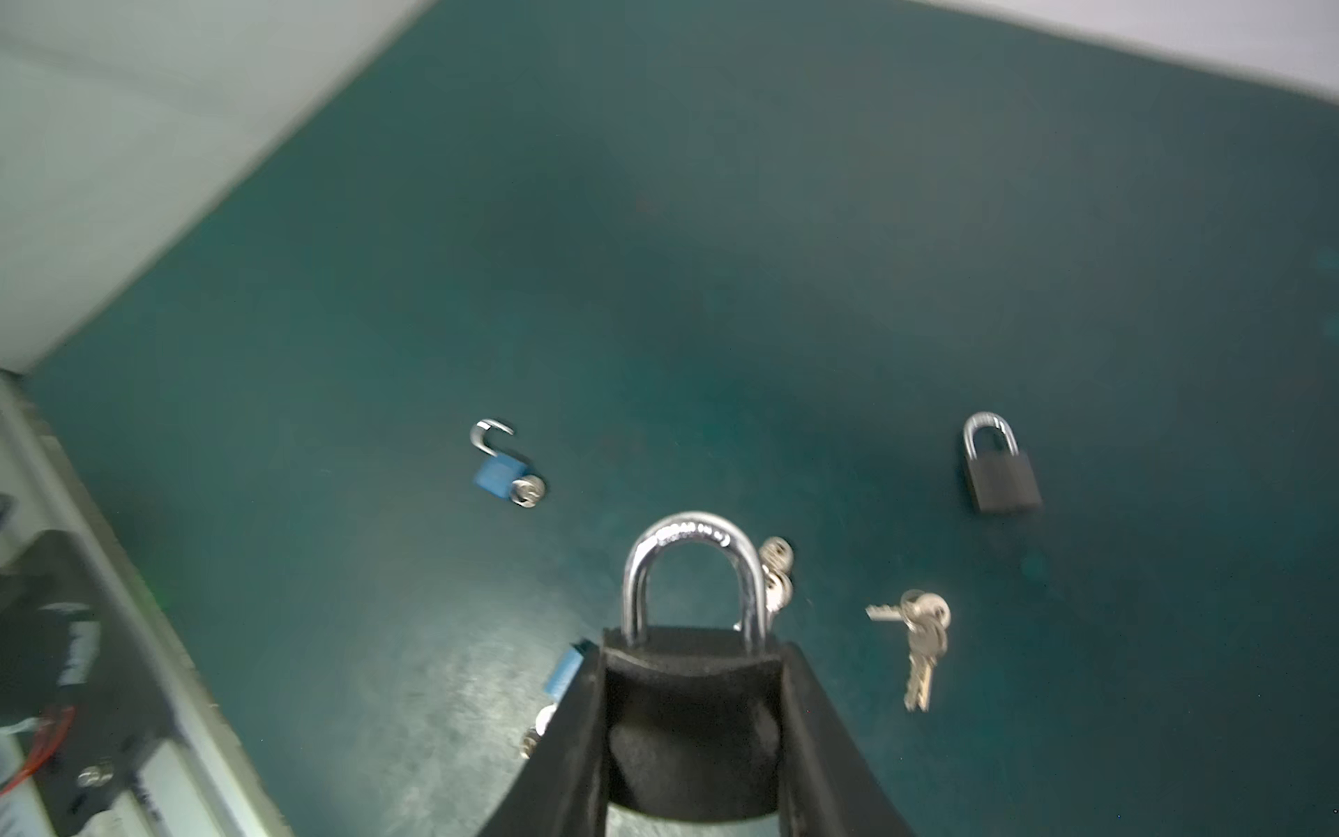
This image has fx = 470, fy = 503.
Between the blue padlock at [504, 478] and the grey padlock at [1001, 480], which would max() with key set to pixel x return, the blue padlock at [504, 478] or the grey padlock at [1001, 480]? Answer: The grey padlock
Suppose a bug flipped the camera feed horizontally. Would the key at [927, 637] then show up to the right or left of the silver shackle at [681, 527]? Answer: Left
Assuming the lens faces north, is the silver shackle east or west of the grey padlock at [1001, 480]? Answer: West
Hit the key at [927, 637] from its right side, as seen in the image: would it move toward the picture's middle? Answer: Yes
